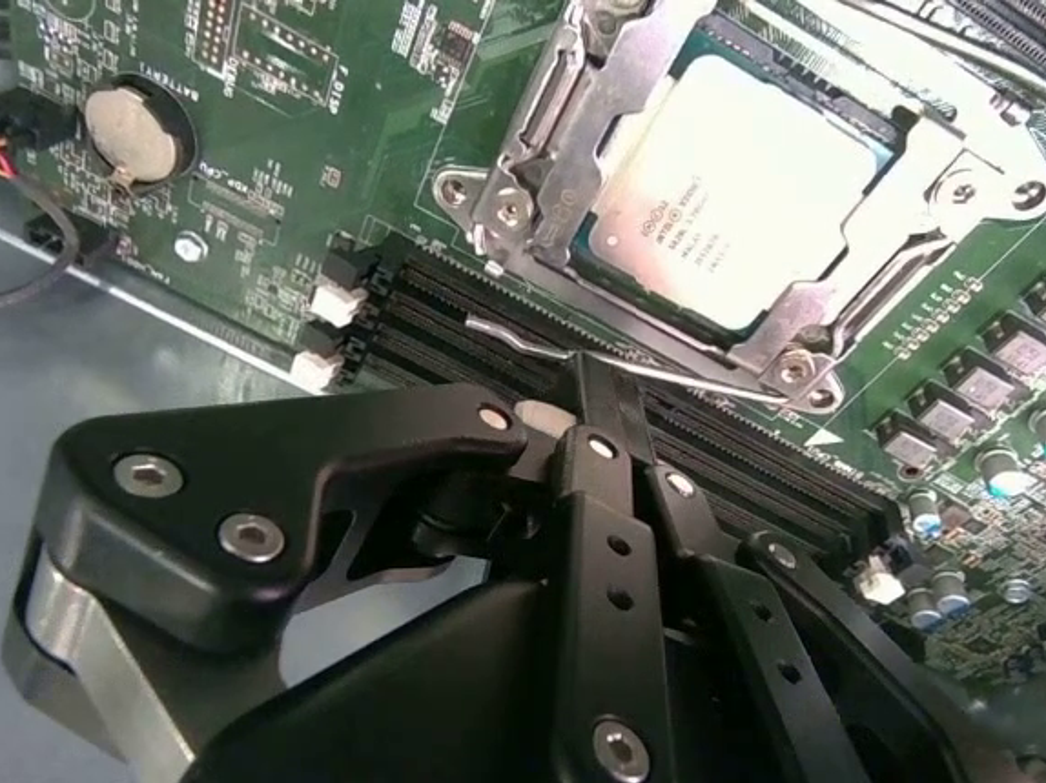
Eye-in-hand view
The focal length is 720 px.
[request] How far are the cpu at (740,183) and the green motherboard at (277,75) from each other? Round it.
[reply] ~10 centimeters
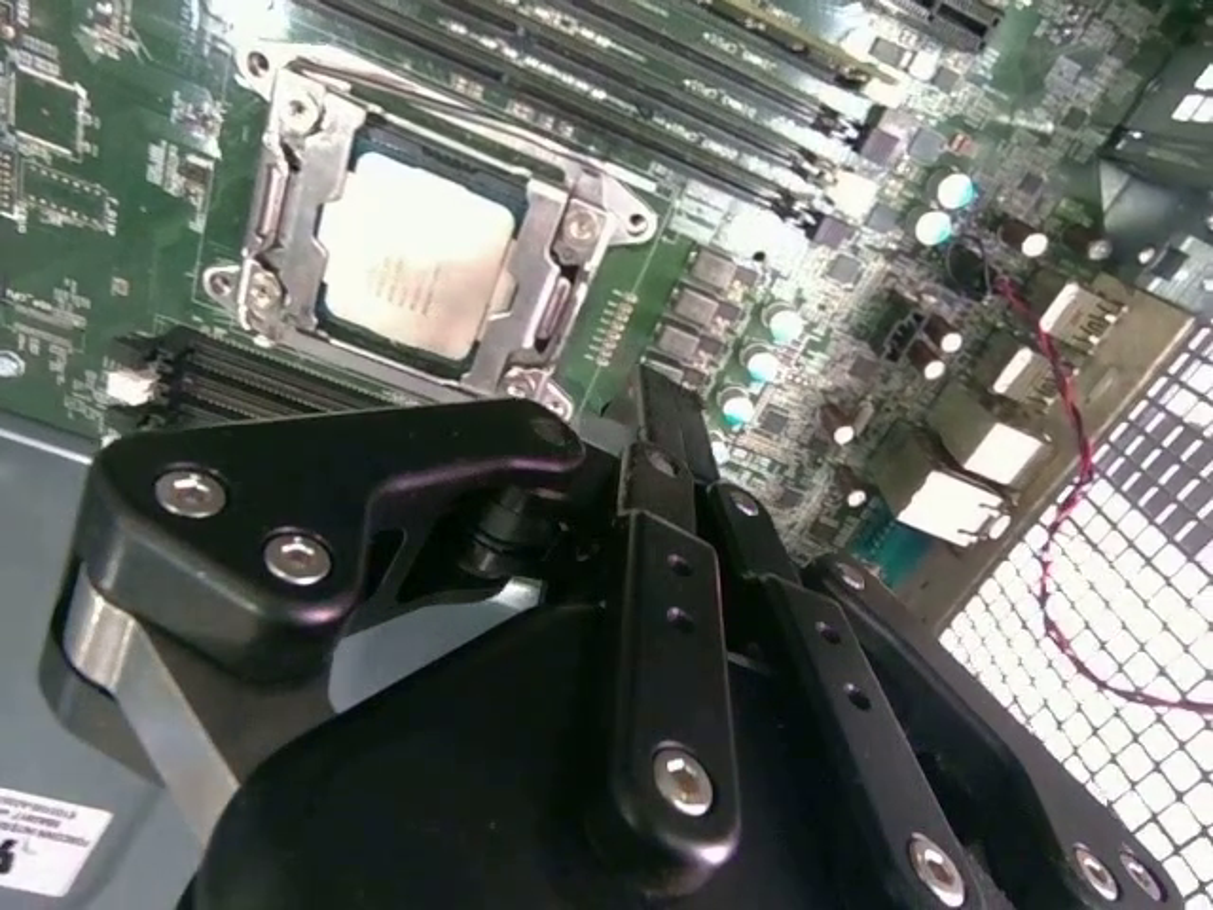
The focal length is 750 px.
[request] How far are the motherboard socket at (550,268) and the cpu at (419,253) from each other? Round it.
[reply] ~3 centimeters
